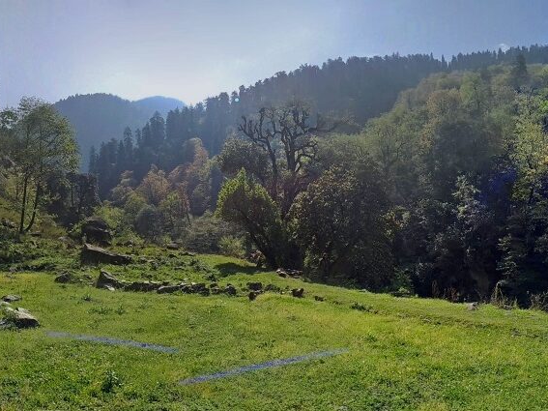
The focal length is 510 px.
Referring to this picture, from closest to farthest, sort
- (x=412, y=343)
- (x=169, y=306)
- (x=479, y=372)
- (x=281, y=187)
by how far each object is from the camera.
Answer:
(x=479, y=372) < (x=412, y=343) < (x=169, y=306) < (x=281, y=187)

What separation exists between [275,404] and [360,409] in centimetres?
183

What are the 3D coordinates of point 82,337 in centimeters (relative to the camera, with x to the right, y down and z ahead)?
(-609, 418, 1578)

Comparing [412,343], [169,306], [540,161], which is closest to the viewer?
[412,343]

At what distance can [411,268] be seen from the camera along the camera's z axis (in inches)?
1913

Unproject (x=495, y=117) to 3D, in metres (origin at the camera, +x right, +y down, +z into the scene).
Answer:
(30.69, -12.23, 72.36)

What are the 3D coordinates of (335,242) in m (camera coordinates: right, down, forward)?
(4.53, 2.71, 37.71)

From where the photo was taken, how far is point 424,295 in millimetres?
46308

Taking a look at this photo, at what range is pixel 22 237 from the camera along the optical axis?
3915 centimetres

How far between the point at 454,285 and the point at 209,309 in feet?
114

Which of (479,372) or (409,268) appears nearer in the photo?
(479,372)

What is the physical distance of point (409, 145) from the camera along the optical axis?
77.8 meters

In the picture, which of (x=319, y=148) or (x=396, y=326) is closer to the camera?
(x=396, y=326)

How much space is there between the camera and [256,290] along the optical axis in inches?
996

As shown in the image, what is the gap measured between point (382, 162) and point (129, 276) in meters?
55.6

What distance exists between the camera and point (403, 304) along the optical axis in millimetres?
21255

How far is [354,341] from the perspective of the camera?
621 inches

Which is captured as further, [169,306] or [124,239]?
[124,239]

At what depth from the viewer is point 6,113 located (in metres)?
45.0

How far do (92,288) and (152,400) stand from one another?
589 inches

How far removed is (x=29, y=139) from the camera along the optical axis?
45383 millimetres

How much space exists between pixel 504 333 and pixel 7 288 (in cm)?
2049

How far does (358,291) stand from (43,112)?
34.2 metres
